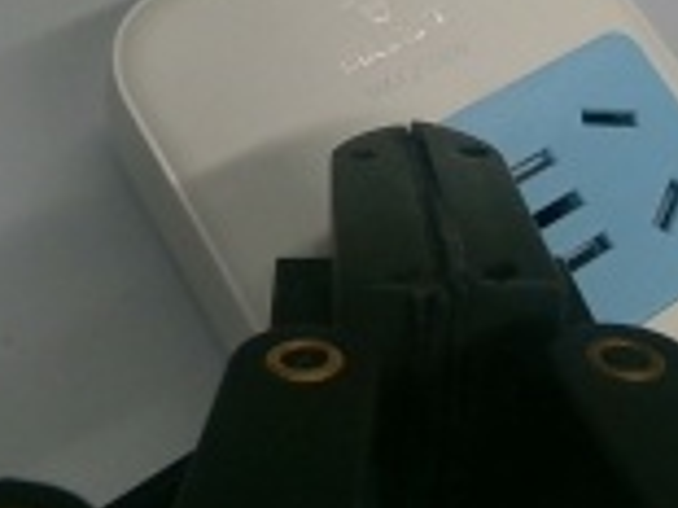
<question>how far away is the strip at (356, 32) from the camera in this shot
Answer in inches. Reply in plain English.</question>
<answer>4.7 inches.</answer>
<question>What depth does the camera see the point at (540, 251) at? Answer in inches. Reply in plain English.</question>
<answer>Roughly 3.2 inches.</answer>
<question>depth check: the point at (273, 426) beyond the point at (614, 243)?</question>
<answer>No</answer>
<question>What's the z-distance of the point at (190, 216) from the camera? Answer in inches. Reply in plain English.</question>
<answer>Looks like 4.4 inches.</answer>
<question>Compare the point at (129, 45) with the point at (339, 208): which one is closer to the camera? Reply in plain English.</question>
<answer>The point at (339, 208) is closer.</answer>
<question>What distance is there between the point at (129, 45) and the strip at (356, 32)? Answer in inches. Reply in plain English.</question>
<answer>They're about 1.1 inches apart.</answer>
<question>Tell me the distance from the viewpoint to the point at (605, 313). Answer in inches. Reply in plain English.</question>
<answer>Looks like 4.6 inches.</answer>
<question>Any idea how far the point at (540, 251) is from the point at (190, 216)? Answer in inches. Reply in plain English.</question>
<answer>My estimate is 1.8 inches.</answer>
